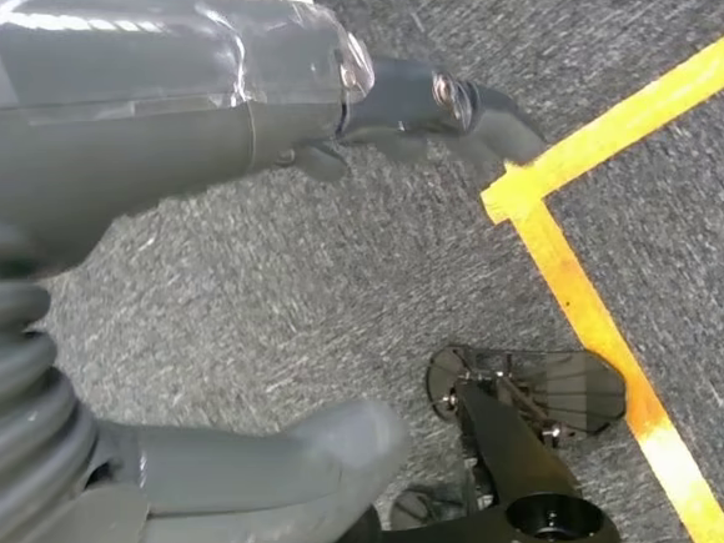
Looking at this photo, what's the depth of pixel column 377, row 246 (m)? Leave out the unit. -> 0.642
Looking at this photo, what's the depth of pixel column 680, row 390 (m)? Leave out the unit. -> 0.489
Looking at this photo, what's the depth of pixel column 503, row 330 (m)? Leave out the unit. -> 0.573
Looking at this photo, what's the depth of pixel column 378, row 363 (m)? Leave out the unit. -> 0.651
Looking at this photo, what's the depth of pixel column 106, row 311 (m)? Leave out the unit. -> 0.883
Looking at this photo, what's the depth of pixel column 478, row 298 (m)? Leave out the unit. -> 0.584
